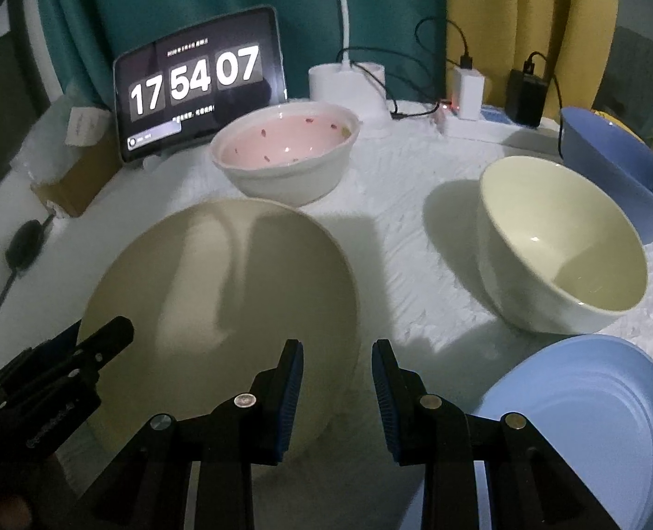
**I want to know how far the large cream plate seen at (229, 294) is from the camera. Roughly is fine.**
0.18 m.

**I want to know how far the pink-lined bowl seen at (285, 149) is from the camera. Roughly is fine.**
0.26 m.

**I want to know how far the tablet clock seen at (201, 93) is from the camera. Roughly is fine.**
0.29 m.

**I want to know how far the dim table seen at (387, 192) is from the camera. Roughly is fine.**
0.23 m.

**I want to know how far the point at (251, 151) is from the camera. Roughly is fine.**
0.24 m.

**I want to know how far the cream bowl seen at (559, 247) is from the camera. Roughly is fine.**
0.16 m.

